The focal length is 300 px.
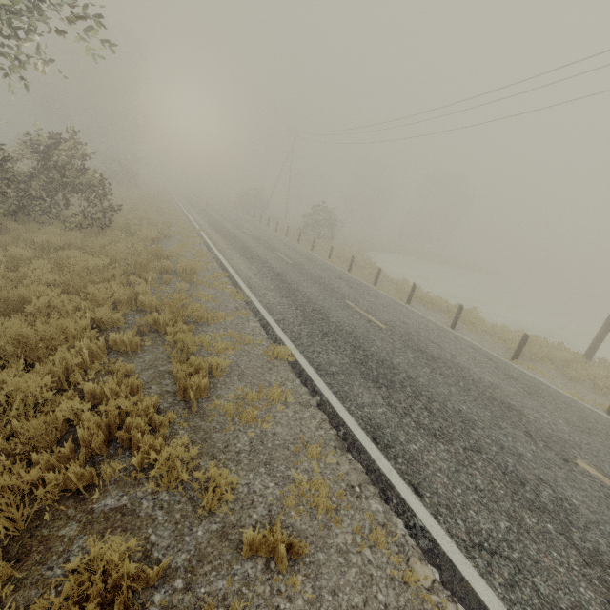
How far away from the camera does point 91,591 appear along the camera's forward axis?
212 cm

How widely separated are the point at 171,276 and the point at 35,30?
20.4 ft

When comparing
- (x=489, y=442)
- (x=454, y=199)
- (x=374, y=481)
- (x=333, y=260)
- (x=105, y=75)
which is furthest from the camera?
(x=454, y=199)

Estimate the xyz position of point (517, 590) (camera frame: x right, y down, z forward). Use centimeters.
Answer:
(214, 288, 308)

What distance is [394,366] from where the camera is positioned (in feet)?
23.2

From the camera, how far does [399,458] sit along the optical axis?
4.43 meters

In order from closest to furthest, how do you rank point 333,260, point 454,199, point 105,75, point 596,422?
point 596,422 → point 333,260 → point 105,75 → point 454,199

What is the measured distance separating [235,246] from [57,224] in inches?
292

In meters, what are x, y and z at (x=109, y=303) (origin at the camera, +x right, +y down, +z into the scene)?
(-4.13, -0.03, 6.43)

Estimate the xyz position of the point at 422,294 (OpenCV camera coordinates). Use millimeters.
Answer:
(6088, -518, 15773)

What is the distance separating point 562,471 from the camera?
16.1 ft

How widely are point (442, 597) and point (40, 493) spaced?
3.98 metres

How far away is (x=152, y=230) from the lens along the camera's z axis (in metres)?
14.4

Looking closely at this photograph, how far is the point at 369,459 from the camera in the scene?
4.35 meters

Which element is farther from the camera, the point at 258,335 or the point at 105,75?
the point at 105,75

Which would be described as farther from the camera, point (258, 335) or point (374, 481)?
point (258, 335)

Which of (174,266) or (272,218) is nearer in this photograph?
(174,266)

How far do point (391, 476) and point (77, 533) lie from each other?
3.52m
